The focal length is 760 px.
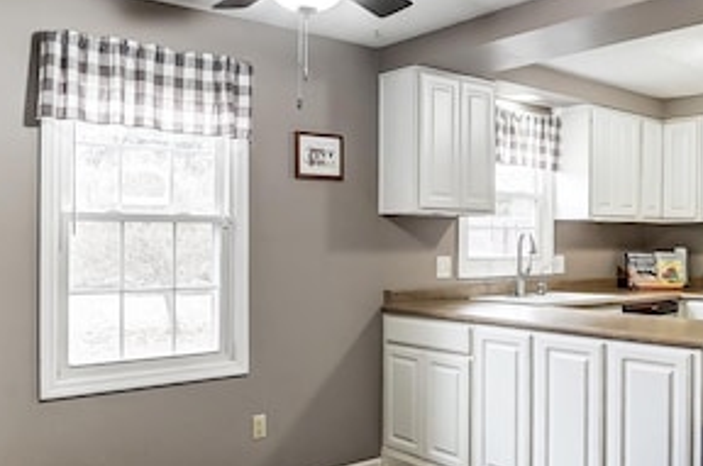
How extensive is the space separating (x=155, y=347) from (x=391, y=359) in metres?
1.31

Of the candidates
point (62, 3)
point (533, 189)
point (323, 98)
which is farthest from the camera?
point (533, 189)

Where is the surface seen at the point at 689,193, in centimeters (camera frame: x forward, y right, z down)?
(553, 253, -29)

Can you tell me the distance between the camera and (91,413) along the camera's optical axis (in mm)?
3286

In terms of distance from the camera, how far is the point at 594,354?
3046 millimetres

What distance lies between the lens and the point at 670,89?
17.6 feet

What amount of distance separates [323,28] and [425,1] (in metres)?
0.66

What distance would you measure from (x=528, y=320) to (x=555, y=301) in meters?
1.18

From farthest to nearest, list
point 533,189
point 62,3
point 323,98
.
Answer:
point 533,189, point 323,98, point 62,3

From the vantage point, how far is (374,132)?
4.25 meters

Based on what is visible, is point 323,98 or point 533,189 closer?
point 323,98

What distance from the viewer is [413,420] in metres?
3.99

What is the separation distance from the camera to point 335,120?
4085 mm

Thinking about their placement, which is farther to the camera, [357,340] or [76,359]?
[357,340]

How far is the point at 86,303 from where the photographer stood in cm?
335

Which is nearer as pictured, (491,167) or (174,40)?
(174,40)

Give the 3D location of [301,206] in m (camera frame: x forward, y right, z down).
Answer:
(3.93, -0.25, -0.13)

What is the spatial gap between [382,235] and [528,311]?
950 mm

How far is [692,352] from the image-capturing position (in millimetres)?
2704

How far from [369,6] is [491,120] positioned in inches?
74.0

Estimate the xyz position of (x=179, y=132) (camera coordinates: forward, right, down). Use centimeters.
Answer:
(351, -77, -45)

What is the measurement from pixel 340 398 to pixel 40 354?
1555 mm

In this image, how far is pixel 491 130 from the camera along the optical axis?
442cm
